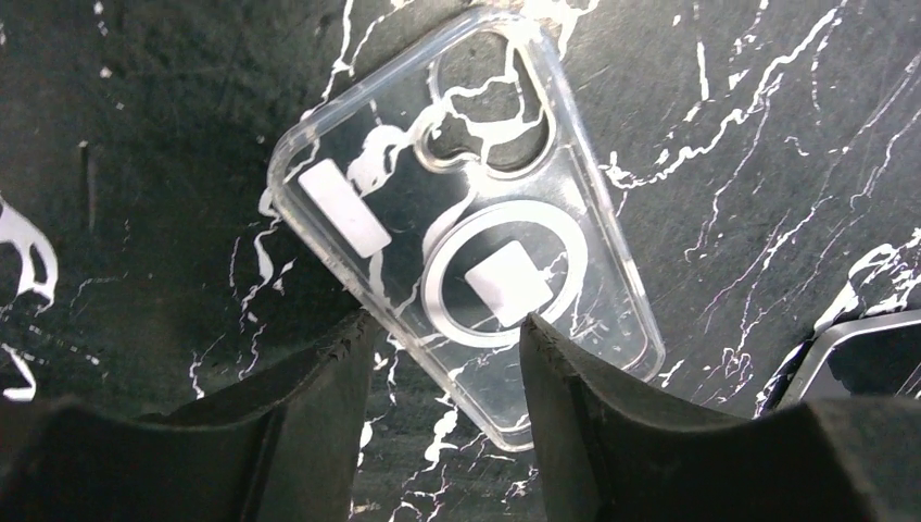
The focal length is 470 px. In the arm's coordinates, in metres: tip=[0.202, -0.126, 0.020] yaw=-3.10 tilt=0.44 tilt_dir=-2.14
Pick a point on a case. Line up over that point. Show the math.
Case: pixel (462, 244)
Spot straight below the gripper: (439, 310)
Error right in the picture ≈ 0.007 m
Error up in the picture ≈ 0.025 m
Picture right, in the arm's axes = (cos(yaw), sin(yaw)) = (cos(-3.10), sin(-3.10)) = (-0.999, -0.042)
Picture up, in the arm's axes = (-sin(yaw), cos(yaw)) = (0.042, -0.999)
Move = error right × picture right + error up × picture up = 0.007 × (-0.999, -0.042) + 0.025 × (0.042, -0.999) = (-0.006, -0.025) m
Target = tip + move = (0.202, -0.126) + (-0.006, -0.025) = (0.196, -0.151) m
Distance to move = √((-0.006)² + (-0.025)²) = 0.026 m
Already lined up (within 0.02 m)? 0.026 ≥ 0.02, so no
